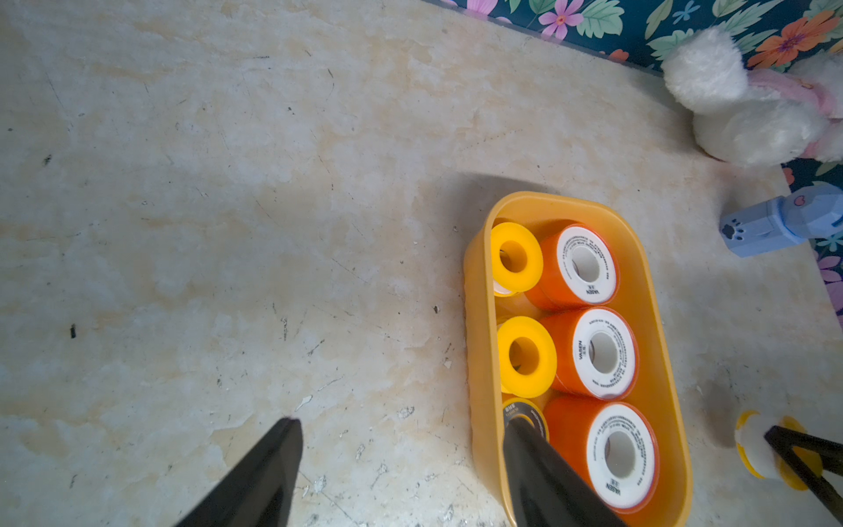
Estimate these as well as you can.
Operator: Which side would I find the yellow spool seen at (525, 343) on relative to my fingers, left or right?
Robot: Hmm, right.
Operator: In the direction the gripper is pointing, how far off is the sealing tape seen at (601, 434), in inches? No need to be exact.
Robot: 3 inches in the pointing direction.
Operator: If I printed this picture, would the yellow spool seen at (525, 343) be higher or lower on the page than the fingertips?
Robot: In the picture, the yellow spool seen at (525, 343) appears higher than the fingertips.
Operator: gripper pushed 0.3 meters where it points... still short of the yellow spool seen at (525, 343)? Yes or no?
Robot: No
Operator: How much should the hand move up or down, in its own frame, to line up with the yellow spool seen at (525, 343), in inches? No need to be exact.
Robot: Go 3 inches down.
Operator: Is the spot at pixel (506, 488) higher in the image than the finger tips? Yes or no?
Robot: No.
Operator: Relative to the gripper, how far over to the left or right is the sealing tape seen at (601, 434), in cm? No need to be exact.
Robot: Close to 14 centimeters to the right.
